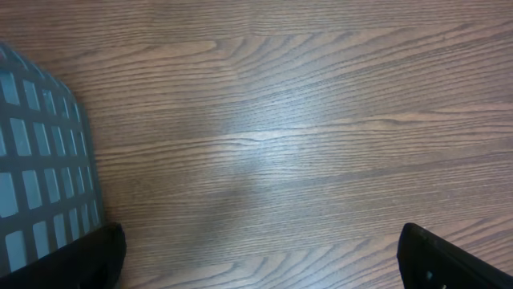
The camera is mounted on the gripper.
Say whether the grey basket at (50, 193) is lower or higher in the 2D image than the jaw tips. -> Higher
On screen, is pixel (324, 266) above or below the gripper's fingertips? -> Below
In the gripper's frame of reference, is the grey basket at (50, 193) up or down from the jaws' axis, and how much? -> Down: 4.9 centimetres
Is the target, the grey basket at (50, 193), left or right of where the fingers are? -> Left
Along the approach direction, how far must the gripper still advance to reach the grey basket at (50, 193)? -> Around 9.1 centimetres
